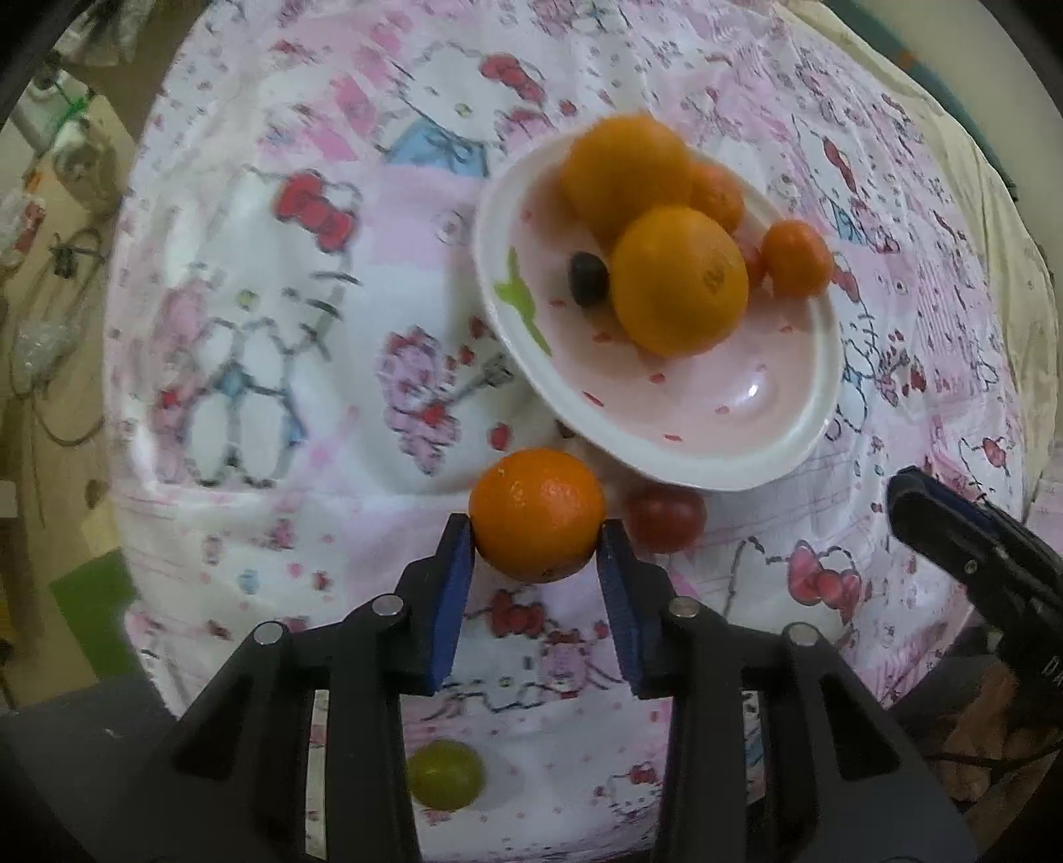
If an ultrasonic sensor beside the lens pinged both, which echo would return first: the dark berry or the small mandarin at column 537, row 513?
Answer: the small mandarin
With image rows numbered from the top starting at zero, is the row number of the cherry tomato at column 666, row 517 smaller than that of the dark berry?
Answer: no
